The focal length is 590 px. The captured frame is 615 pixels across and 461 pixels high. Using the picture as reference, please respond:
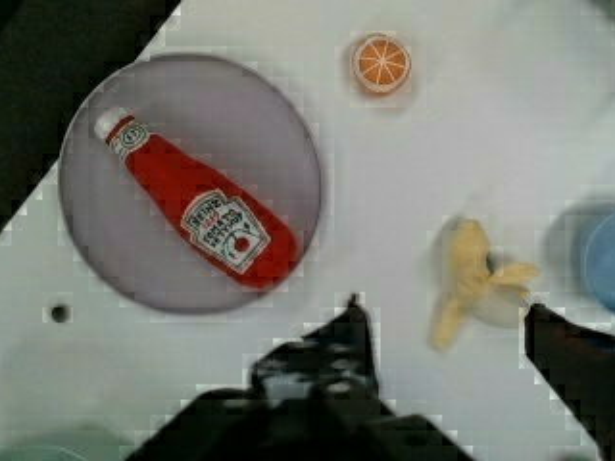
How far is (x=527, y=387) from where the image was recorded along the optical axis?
1.928ft

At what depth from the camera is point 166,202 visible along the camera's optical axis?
557 mm

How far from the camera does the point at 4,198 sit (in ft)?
4.30

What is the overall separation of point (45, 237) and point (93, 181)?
0.07m

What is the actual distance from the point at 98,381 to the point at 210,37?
35.2cm

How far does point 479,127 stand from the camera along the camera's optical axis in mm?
592

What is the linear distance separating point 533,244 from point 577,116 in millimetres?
139

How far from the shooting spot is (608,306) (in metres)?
0.57

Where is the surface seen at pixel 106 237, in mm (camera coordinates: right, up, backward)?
(-194, -6, -587)

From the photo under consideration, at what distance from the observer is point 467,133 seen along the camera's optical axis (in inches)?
23.29

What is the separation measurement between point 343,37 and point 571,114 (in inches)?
9.65

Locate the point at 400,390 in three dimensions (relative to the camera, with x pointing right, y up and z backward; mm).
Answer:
(92, -159, -586)

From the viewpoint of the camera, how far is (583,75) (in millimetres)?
594

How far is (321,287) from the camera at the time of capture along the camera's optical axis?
0.59 metres

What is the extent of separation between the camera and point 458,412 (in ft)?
1.92

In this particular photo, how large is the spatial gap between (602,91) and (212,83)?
39.6 centimetres

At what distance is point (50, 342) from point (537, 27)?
0.57 m

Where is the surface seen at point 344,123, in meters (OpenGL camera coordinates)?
(0.038, 0.107, -0.590)
